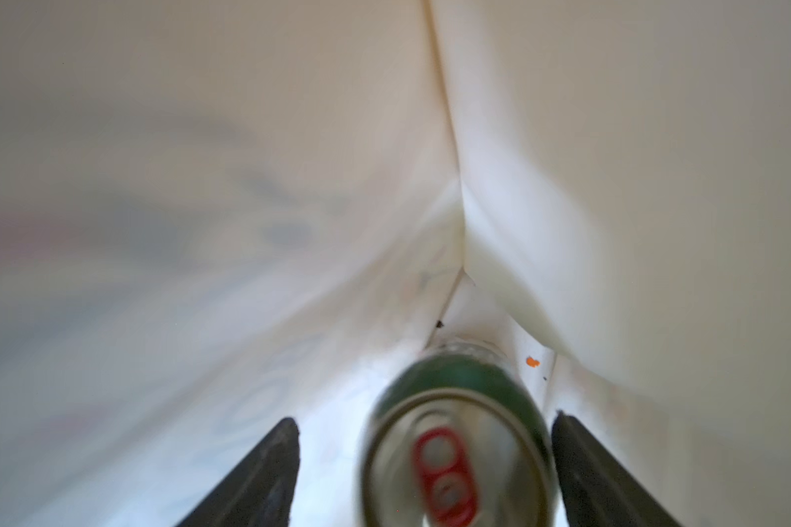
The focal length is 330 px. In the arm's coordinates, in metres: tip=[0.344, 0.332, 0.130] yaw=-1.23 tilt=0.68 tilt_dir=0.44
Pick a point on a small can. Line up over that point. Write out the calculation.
Small can: pixel (456, 473)
Where the gripper would land: (423, 436)
Offset right in the picture ~ 0.009 m
Offset up in the picture ~ -0.007 m
Picture right, in the arm's axes = (cos(yaw), sin(yaw)) = (cos(-1.23), sin(-1.23)) = (0.334, -0.942)
Picture up, in the arm's axes = (-sin(yaw), cos(yaw)) = (0.942, 0.334)
Move = offset right * picture right + offset up * picture up = 0.009 * (0.334, -0.942) + (-0.007) * (0.942, 0.334) = (-0.004, -0.011) m
Goal = tip + move = (0.344, 0.332) + (-0.004, -0.011) = (0.340, 0.321) m
Distance to move = sqrt((-0.004)**2 + (-0.011)**2) = 0.012 m
Lined up already (within 0.02 m)? 0.012 < 0.02, so yes
